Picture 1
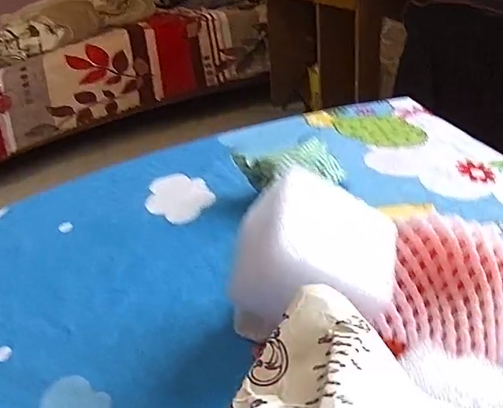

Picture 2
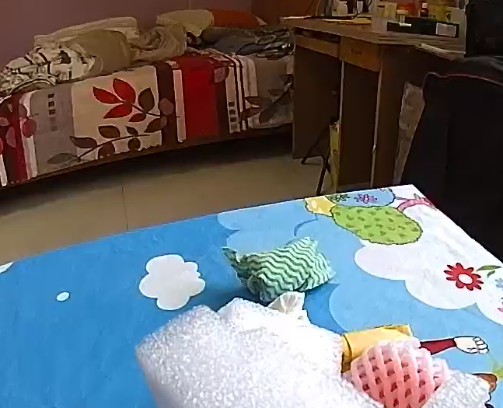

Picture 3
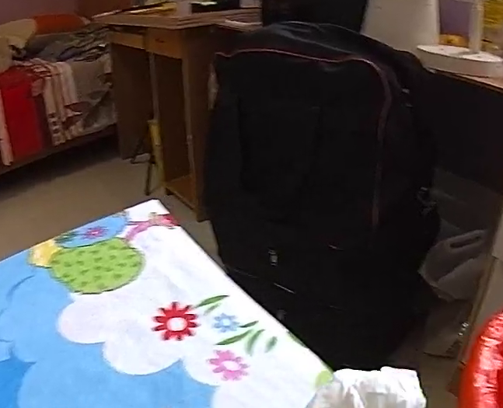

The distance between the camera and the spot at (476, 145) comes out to 112.7 centimetres.
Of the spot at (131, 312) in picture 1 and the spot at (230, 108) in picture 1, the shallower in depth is the spot at (131, 312) in picture 1.
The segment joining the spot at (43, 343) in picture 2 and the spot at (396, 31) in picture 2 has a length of 149.2 centimetres.
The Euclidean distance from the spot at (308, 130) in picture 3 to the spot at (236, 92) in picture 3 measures 18.8 centimetres.
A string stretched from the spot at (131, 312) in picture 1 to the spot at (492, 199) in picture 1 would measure 29.6 centimetres.
